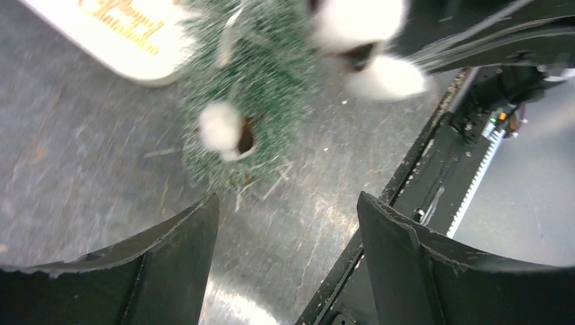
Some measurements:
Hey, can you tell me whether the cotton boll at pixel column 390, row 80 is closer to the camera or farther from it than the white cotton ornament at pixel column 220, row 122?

Closer

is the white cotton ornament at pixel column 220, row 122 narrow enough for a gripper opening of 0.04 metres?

Yes

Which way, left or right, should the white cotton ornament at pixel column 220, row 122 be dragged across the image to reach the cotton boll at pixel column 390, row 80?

Right

